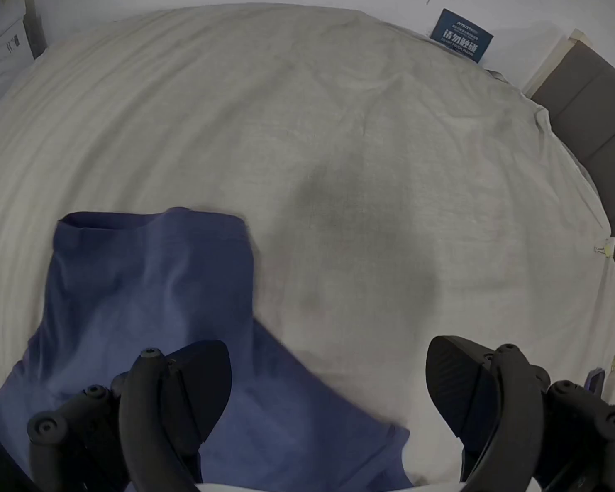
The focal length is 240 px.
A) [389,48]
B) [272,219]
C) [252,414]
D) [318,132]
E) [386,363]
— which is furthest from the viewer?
[389,48]

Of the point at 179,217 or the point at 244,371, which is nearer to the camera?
the point at 244,371

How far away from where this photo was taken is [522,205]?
192mm

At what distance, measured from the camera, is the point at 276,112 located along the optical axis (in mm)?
198

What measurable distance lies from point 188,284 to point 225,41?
0.360m

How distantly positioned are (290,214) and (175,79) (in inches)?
9.38

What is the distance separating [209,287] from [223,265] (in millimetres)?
16

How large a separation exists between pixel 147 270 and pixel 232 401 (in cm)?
9.4

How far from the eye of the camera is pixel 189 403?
0.066 m

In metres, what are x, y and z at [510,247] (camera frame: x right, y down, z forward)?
(0.192, 0.005, 0.170)

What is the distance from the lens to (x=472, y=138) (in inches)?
8.75

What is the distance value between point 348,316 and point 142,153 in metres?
0.214

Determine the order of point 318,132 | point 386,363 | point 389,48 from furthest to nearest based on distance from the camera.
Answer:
point 389,48, point 318,132, point 386,363

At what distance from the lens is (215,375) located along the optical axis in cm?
9.2

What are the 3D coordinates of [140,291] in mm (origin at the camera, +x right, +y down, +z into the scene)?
(-106, 30, 126)

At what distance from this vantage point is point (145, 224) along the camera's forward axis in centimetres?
14.4

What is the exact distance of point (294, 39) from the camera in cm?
27.5

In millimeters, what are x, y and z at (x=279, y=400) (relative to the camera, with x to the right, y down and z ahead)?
(-18, 86, 115)

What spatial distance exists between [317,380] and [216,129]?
0.208m

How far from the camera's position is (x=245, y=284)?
140 millimetres

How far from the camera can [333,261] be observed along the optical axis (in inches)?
6.01

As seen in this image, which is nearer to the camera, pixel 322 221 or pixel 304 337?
pixel 304 337

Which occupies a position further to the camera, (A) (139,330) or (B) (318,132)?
(B) (318,132)
